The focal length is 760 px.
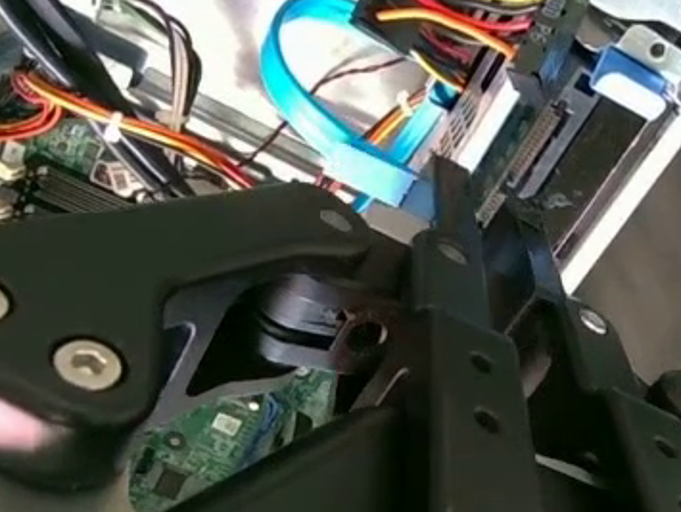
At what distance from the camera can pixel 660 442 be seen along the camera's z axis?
91 millimetres

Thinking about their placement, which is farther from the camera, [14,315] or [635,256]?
[635,256]

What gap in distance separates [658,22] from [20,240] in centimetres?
13.8

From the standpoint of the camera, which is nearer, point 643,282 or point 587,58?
point 587,58

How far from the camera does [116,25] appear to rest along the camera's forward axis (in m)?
0.329

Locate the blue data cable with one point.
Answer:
[302,110]

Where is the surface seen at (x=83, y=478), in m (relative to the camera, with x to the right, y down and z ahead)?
(-0.023, 0.020, 0.071)

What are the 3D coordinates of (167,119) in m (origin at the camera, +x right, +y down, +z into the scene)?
(-0.061, -0.048, 0.277)

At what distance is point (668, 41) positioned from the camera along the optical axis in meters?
0.162

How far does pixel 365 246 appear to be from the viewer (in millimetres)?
113

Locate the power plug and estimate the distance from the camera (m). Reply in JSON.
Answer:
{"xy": [538, 16], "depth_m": 0.141}

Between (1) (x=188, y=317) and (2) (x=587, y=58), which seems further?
(2) (x=587, y=58)

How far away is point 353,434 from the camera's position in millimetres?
84

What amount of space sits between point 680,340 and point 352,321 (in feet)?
0.529

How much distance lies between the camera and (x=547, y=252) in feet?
0.463

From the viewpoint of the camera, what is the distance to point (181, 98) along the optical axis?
275mm

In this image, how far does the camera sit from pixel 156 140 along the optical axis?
0.803ft

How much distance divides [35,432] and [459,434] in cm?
4.0

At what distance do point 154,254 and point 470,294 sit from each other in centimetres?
4.7
